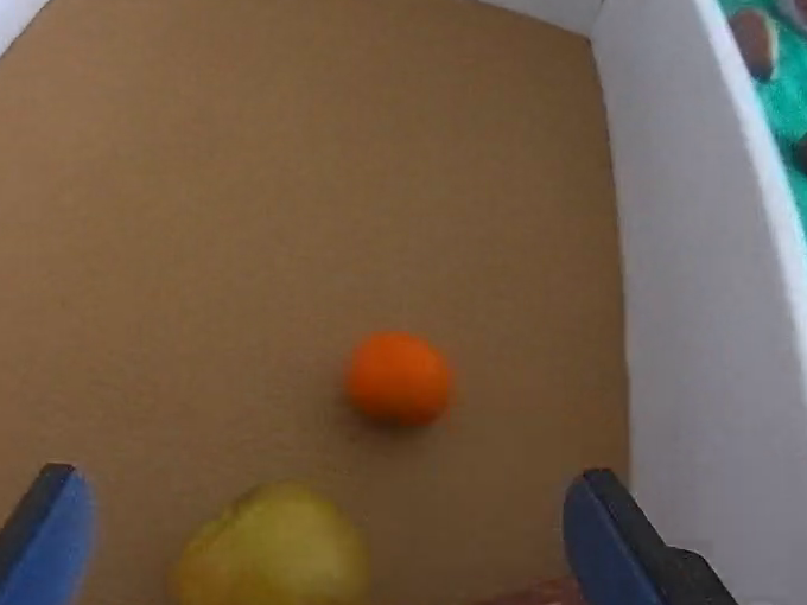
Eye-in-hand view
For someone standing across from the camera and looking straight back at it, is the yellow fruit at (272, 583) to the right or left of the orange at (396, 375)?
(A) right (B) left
(A) right
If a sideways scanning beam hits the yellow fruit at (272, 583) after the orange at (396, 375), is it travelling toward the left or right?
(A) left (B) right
(A) left
